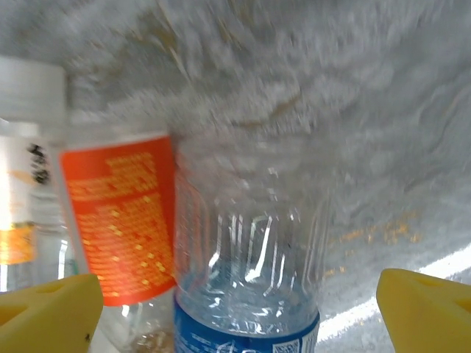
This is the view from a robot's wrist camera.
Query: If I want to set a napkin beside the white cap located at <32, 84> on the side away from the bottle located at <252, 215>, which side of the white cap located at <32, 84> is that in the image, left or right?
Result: left
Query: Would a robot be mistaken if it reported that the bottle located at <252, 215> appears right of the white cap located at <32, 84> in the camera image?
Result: no
